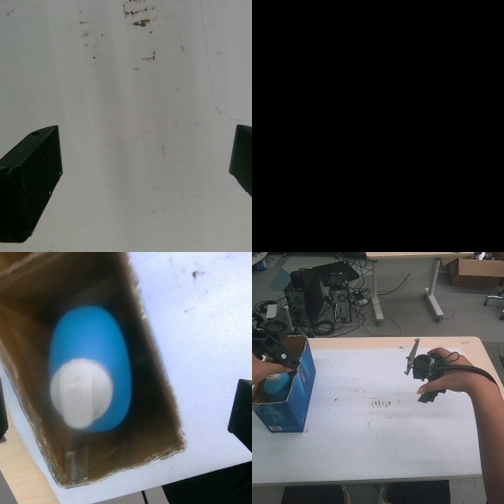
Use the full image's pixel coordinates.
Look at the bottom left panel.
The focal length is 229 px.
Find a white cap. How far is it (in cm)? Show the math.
Position in the image: (81, 393)
Endpoints: (62, 364), (100, 415)
Apparent size = sqrt((100 - 62)**2 + (415 - 364)**2) = 64 px
True size ~ 3.2 cm
Depth = focal length * true size / apparent size = 229 * 3.2 / 64 = 11.5 cm
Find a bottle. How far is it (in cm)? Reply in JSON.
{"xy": [90, 371], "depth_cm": 11.2}
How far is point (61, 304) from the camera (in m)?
0.296
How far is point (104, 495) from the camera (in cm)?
34.6
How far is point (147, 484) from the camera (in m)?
0.331
